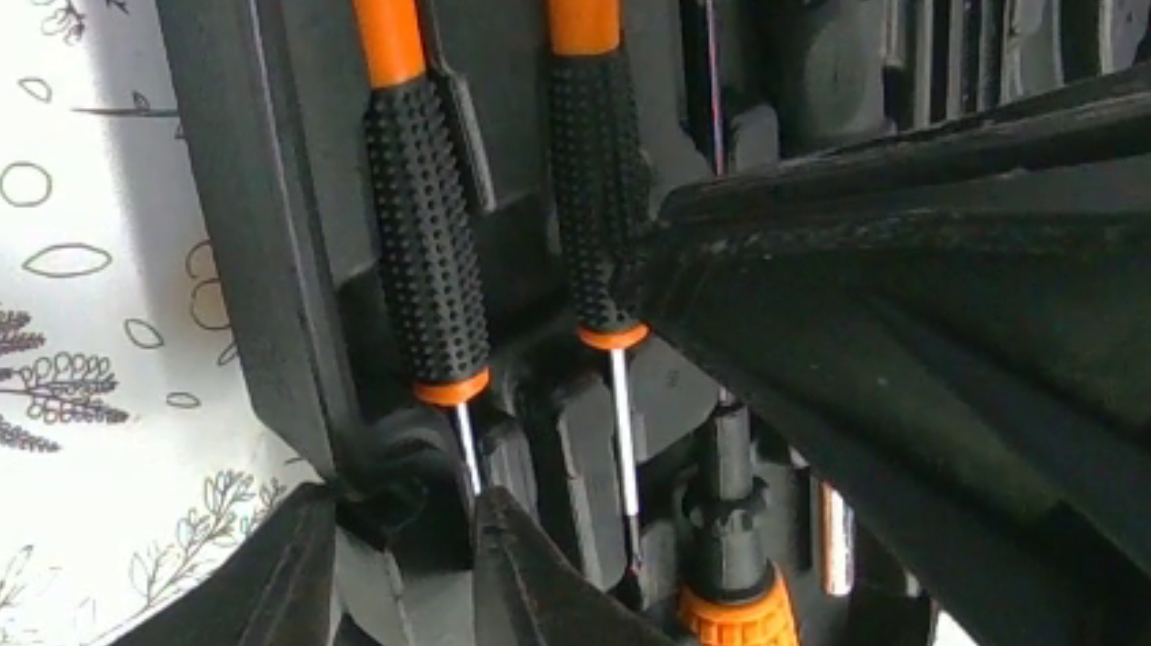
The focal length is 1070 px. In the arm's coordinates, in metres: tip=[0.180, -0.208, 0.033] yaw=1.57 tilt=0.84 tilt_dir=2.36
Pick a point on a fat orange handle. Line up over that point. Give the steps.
Fat orange handle: pixel (748, 644)
Going straight down, the gripper lands at: (396, 506)
Offset right in the picture ≈ 0.085 m
Offset up in the picture ≈ -0.054 m
Picture right, in the arm's axes = (cos(yaw), sin(yaw)) = (cos(1.57), sin(1.57)) = (0.001, 1.000)
Picture up, in the arm's axes = (-sin(yaw), cos(yaw)) = (-1.000, 0.001)
Move = offset right · picture right + offset up · picture up = 0.085 · (0.001, 1.000) + (-0.054) · (-1.000, 0.001) = (0.054, 0.085) m
Goal = tip + move = (0.180, -0.208) + (0.054, 0.085) = (0.234, -0.123) m
Length of the move = √(0.054² + 0.085²) = 0.101 m
Lined up before the move (within 0.02 m)? 0.101 ≥ 0.02, so no
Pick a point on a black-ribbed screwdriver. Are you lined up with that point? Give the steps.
Black-ribbed screwdriver: pixel (595, 162)
Going straight down, the gripper lands at: (396, 506)
Offset right in the picture ≈ 0.032 m
Offset up in the picture ≈ 0.046 m
Picture right, in the arm's axes = (cos(yaw), sin(yaw)) = (cos(1.57), sin(1.57)) = (0.001, 1.000)
Picture up, in the arm's axes = (-sin(yaw), cos(yaw)) = (-1.000, 0.001)
Move = offset right · picture right + offset up · picture up = 0.032 · (0.001, 1.000) + 0.046 · (-1.000, 0.001) = (-0.046, 0.032) m
Goal = tip + move = (0.180, -0.208) + (-0.046, 0.032) = (0.134, -0.176) m
Length of the move = √((-0.046)² + 0.032²) = 0.056 m
Lined up (within 0.02 m)? 0.056 ≥ 0.02, so no
